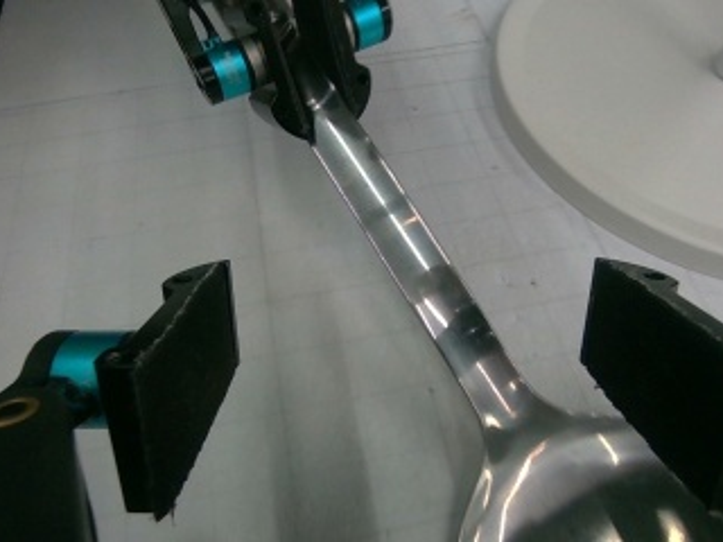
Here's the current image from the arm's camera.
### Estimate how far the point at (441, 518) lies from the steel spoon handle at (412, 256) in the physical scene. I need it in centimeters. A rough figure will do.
Around 8 cm.

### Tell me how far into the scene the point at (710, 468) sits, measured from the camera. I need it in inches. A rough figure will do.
Around 3 in.

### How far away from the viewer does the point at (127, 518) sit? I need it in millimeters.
Around 140 mm.

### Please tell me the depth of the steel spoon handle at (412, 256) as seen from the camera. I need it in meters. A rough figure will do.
Around 0.14 m.

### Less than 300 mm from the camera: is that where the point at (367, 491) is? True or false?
True.

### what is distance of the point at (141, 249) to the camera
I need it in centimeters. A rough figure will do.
Around 19 cm.

